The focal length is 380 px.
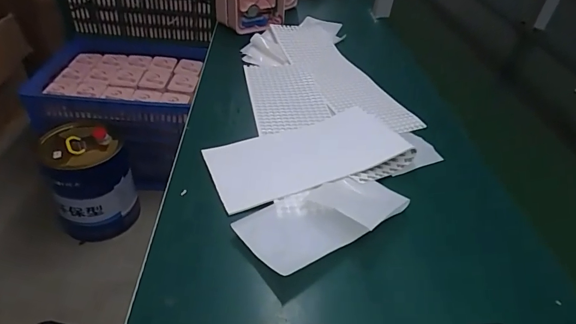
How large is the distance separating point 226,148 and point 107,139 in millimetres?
762

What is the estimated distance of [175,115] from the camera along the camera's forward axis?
1.204 m

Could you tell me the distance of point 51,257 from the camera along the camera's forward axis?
1.142 m

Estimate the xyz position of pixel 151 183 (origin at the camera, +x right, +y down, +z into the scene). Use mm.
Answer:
(-507, 78, 1404)

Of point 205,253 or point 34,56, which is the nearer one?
point 205,253

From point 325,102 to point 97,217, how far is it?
87.8 cm

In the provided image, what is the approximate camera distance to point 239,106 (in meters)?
0.612

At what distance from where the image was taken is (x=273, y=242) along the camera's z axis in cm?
39.0

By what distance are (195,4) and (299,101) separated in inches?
37.53

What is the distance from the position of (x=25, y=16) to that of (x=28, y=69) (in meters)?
0.233

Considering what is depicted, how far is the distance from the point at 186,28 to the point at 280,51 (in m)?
0.837

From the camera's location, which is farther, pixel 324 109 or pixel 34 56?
pixel 34 56

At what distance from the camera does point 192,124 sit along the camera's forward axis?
56.2 cm

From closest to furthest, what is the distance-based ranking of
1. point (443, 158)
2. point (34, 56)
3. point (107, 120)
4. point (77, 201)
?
1. point (443, 158)
2. point (77, 201)
3. point (107, 120)
4. point (34, 56)

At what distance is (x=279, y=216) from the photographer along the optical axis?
16.72 inches

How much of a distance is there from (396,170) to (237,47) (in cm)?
42.8

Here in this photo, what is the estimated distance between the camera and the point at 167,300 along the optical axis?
0.347m

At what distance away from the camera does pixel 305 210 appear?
42.8 centimetres

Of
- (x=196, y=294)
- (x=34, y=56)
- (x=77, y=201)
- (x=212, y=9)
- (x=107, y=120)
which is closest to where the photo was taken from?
(x=196, y=294)

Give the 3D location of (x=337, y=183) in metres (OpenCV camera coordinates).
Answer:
(0.062, 0.026, 0.474)

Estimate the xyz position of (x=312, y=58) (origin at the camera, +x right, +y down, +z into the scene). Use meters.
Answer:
(0.048, -0.204, 0.748)

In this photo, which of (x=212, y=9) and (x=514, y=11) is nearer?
(x=514, y=11)

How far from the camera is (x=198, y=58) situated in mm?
1460
